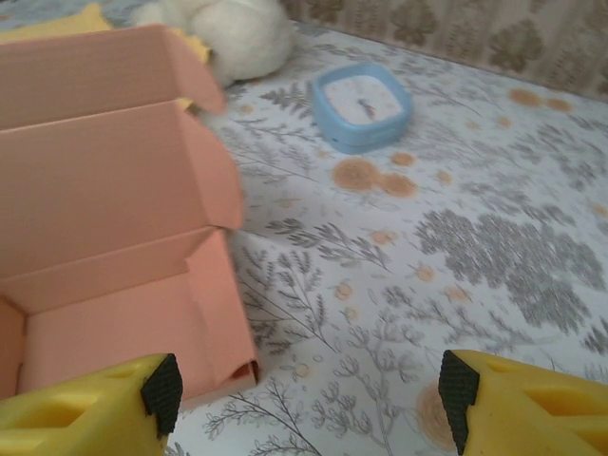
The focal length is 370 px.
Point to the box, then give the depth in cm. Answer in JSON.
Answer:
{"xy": [105, 238], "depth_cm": 23.2}

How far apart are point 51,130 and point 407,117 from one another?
0.992 feet

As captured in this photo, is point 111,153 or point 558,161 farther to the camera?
point 558,161

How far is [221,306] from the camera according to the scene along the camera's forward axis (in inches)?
9.46

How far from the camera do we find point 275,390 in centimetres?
24.1

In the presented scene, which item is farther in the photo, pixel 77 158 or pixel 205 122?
pixel 205 122

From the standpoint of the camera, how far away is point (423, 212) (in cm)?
33.9

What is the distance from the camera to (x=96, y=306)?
0.884ft

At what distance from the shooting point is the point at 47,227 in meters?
0.21

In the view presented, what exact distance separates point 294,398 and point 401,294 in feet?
0.36

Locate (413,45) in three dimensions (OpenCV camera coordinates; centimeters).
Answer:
(15.9, -27.2, 54.9)

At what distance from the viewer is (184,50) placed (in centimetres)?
16.9

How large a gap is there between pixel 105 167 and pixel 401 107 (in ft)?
0.96

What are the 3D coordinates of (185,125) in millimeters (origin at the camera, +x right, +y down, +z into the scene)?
(-64, -54, 195)

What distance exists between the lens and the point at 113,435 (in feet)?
0.20

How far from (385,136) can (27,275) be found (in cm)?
31.4

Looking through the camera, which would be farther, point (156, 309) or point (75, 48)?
point (156, 309)

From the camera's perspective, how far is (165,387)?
3.32 inches
